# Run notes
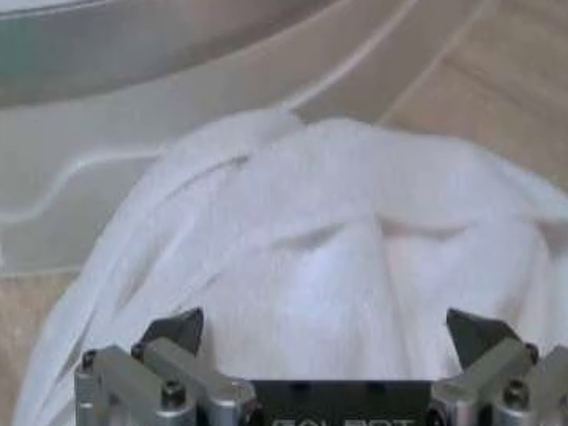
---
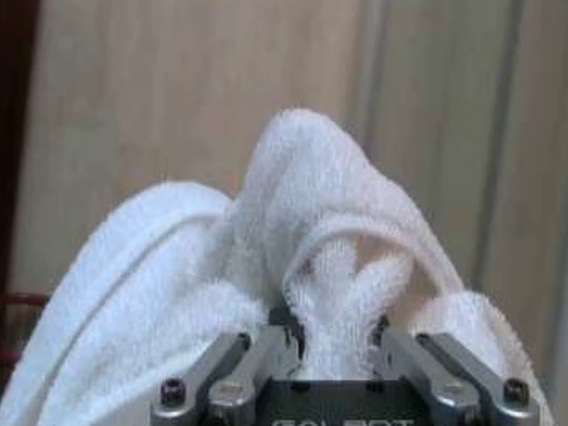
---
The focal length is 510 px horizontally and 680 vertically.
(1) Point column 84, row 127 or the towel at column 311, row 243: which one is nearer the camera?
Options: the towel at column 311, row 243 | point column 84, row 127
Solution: the towel at column 311, row 243
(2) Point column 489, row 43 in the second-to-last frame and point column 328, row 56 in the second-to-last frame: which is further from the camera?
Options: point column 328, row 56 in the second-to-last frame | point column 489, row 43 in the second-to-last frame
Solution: point column 489, row 43 in the second-to-last frame
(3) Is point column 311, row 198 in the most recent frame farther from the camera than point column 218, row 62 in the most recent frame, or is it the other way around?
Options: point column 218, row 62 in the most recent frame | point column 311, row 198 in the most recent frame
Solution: point column 218, row 62 in the most recent frame
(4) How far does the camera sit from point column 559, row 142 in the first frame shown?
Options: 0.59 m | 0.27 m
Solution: 0.59 m
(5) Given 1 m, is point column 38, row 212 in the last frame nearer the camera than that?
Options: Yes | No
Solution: Yes
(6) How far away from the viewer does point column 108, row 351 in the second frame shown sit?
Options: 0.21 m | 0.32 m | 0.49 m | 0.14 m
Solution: 0.21 m
